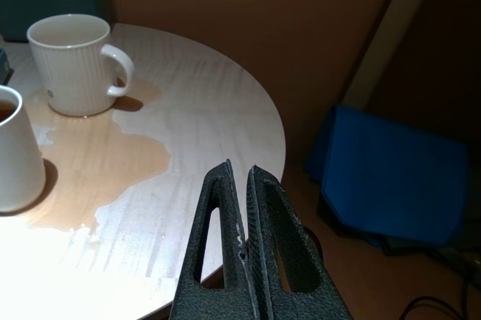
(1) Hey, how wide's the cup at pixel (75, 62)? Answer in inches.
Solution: 3.9 in.
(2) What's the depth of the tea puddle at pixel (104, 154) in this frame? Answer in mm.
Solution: 422 mm.
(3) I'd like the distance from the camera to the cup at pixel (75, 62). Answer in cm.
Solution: 41.4 cm.
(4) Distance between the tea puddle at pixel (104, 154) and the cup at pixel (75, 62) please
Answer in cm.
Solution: 10.7 cm.
